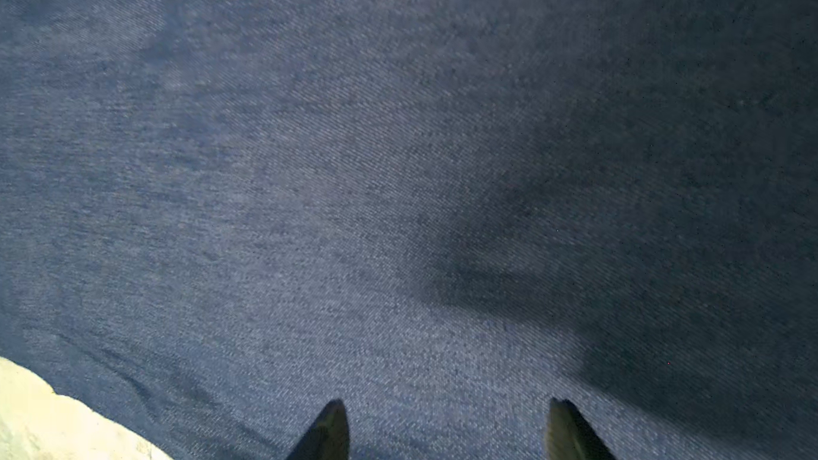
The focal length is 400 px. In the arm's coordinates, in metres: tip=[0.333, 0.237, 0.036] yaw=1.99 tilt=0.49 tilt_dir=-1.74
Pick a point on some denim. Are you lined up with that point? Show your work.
Denim: at (415, 120)
Going straight down, the gripper lands at: (470, 370)
Error right in the image ~ -0.015 m
Error up in the image ~ 0.065 m
Image right, in the arm's axes = (cos(yaw), sin(yaw)) = (cos(1.99), sin(1.99)) = (-0.407, 0.913)
Image up, in the arm's axes = (-sin(yaw), cos(yaw)) = (-0.913, -0.407)
Move = error right * image right + error up * image up = -0.015 * (-0.407, 0.913) + 0.065 * (-0.913, -0.407) = (-0.053, -0.040) m
Target = tip + move = (0.333, 0.237) + (-0.053, -0.040) = (0.280, 0.197) m
Distance to move = sqrt((-0.053)**2 + (-0.040)**2) = 0.066 m
Lined up (within 0.02 m)? 0.066 >= 0.02, so no
